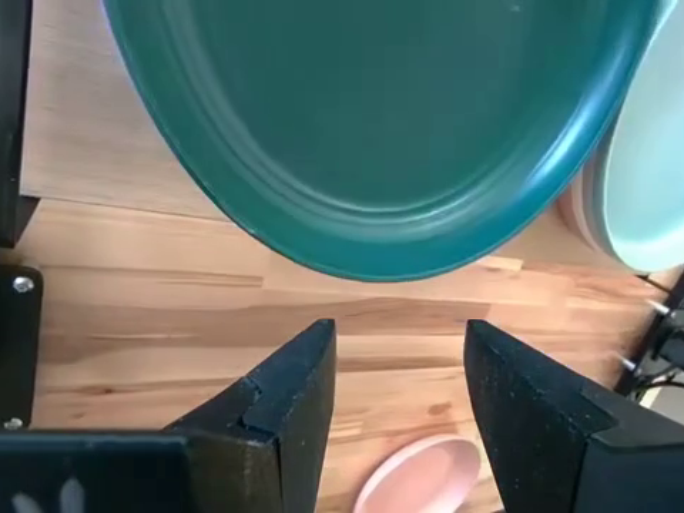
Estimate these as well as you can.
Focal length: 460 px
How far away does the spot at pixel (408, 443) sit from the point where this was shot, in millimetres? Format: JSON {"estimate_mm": 572}
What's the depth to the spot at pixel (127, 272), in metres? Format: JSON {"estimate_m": 0.328}
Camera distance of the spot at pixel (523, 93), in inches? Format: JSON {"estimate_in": 7.6}
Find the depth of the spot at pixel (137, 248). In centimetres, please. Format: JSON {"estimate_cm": 32.4}
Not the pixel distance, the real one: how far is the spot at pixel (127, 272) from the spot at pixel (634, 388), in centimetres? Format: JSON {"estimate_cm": 81.0}
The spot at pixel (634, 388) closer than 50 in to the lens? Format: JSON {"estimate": true}
